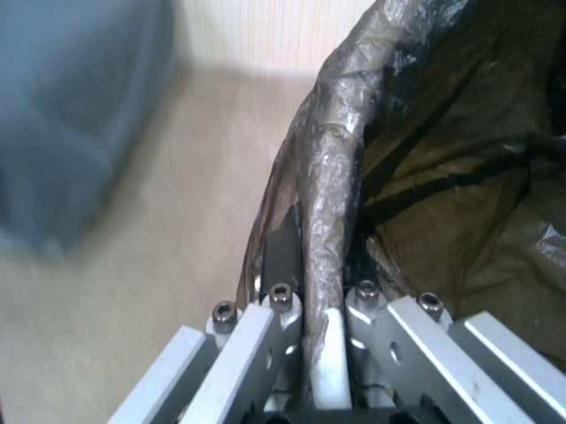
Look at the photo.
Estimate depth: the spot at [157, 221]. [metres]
Around 0.696 metres
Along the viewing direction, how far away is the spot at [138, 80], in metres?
Around 0.733 metres
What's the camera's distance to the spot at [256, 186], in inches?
Around 31.0 inches
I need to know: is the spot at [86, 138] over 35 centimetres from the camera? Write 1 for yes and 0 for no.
1
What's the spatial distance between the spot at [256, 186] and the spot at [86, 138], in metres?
Around 0.388 metres
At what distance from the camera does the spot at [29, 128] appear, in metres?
Around 0.434 metres
